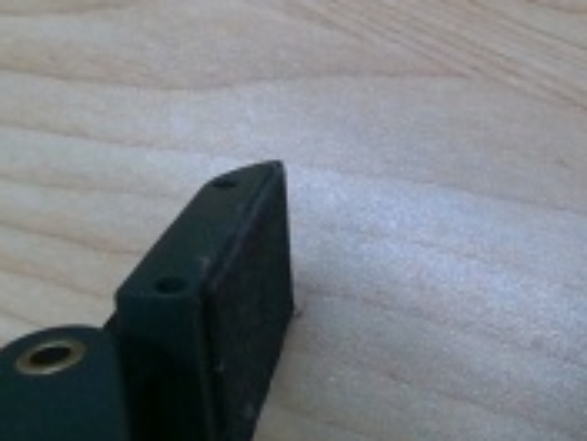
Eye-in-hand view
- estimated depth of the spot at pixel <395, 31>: 13.0 cm
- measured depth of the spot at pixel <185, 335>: 6.7 cm
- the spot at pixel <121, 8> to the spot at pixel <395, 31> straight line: 5.2 cm
